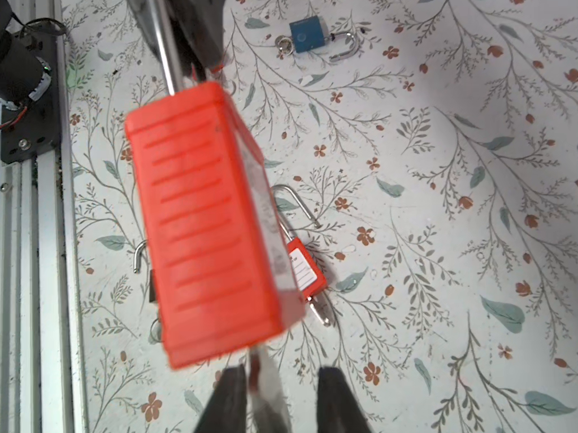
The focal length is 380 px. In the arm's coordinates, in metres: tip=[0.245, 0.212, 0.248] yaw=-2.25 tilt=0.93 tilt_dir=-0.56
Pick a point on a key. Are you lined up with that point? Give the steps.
Key: pixel (276, 429)
Spot straight below the gripper: (278, 388)
Error right in the image: about 0.002 m
Error up in the image: about -0.006 m
Image right, in the arm's axes = (cos(yaw), sin(yaw)) = (cos(-2.25), sin(-2.25)) = (-0.628, -0.778)
Image up, in the arm's axes = (-sin(yaw), cos(yaw)) = (0.778, -0.628)
Move = error right * image right + error up * image up = 0.002 * (-0.628, -0.778) + (-0.006) * (0.778, -0.628) = (-0.006, 0.002) m
Target = tip + move = (0.245, 0.212) + (-0.006, 0.002) = (0.239, 0.214) m
Length of the move = sqrt((-0.006)^2 + 0.002^2) = 0.006 m
Lined up (within 0.02 m)? 0.006 < 0.02, so yes
